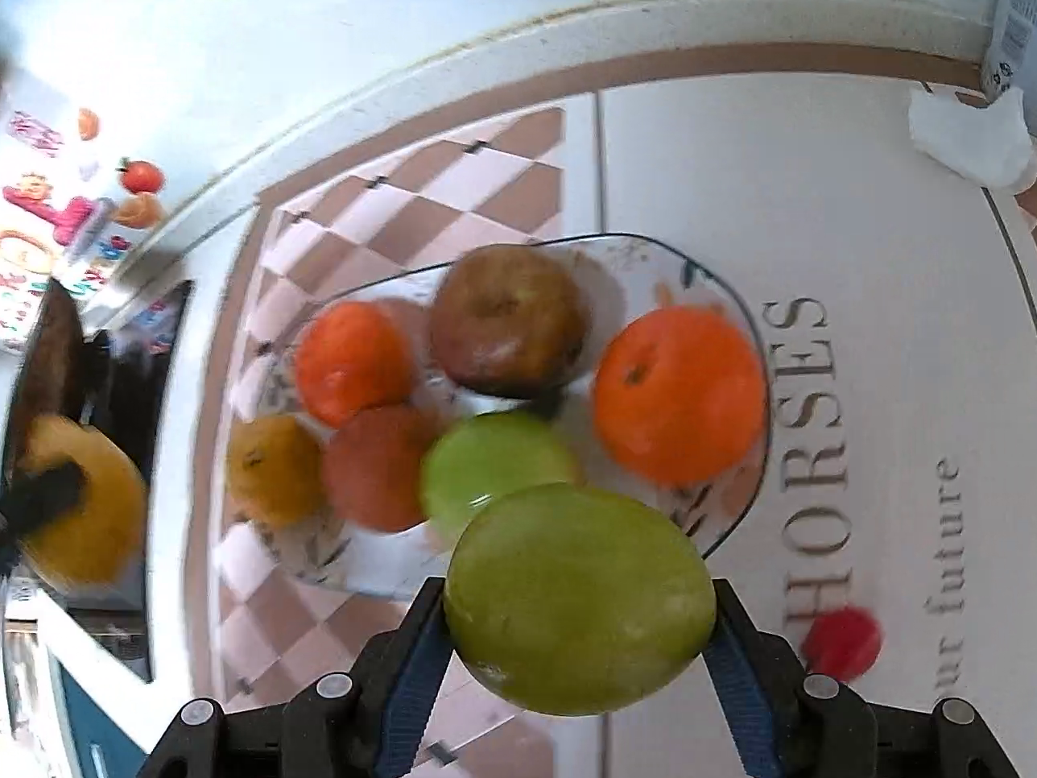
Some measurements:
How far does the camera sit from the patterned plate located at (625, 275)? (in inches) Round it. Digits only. 8
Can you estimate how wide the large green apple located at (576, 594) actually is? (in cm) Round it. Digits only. 6
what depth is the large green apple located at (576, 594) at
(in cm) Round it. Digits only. 9
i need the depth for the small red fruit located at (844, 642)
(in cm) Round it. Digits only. 15
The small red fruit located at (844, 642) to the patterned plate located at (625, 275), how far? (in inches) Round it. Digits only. 7
